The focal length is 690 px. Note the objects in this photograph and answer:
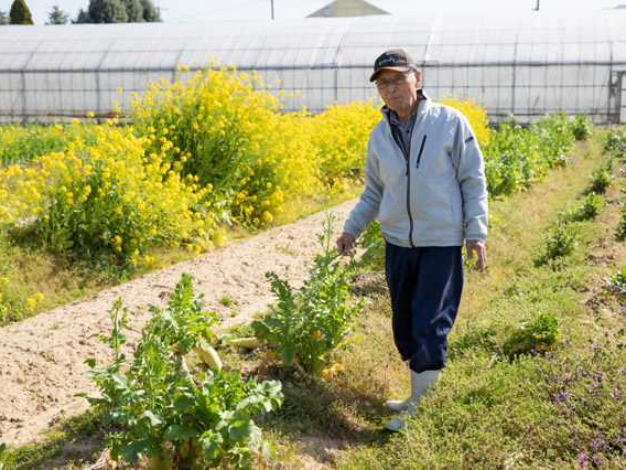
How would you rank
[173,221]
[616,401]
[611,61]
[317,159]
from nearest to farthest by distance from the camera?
[616,401] < [173,221] < [317,159] < [611,61]

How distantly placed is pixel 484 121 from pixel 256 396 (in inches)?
470

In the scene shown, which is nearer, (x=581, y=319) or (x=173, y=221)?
(x=581, y=319)

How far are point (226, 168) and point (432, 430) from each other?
4654mm

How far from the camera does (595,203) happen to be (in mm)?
7074

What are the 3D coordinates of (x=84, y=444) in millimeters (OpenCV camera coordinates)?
(-951, 868, 2867)

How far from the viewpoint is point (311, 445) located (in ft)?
9.78

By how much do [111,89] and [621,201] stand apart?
1549 centimetres

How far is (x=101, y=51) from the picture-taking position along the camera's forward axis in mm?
20311

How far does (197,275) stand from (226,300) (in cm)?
43

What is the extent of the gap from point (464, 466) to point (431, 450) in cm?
16

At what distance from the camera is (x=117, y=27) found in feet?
73.2

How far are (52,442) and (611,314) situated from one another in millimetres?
2990

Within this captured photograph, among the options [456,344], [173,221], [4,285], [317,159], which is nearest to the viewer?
[456,344]

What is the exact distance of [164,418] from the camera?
235 cm

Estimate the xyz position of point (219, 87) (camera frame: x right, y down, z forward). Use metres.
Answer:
(-0.94, -1.48, 6.95)

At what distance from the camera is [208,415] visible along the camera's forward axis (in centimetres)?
236

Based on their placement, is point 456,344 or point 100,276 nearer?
point 456,344

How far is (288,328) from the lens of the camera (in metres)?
3.34

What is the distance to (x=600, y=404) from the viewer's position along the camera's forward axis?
2.72 metres

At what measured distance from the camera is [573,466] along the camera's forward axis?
243cm

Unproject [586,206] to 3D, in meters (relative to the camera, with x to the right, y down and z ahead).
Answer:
(2.90, -0.30, 7.25)

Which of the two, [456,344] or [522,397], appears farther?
[456,344]
